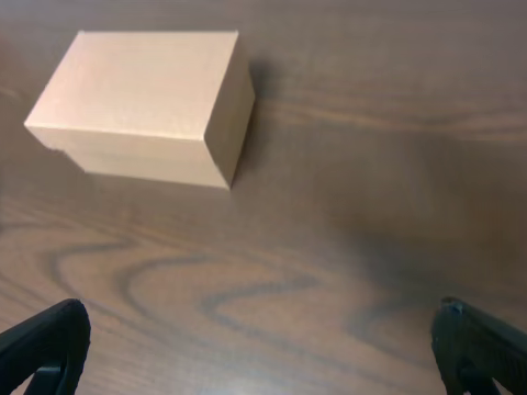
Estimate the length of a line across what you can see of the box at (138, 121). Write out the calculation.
Real span ≈ 15.8 cm
Endpoints: (132, 176), (149, 32)
Apparent span = sqrt((149 - 132)^2 + (176 - 32)^2) = 145 px
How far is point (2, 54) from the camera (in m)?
0.587
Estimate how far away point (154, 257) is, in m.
0.373
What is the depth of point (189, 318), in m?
0.339
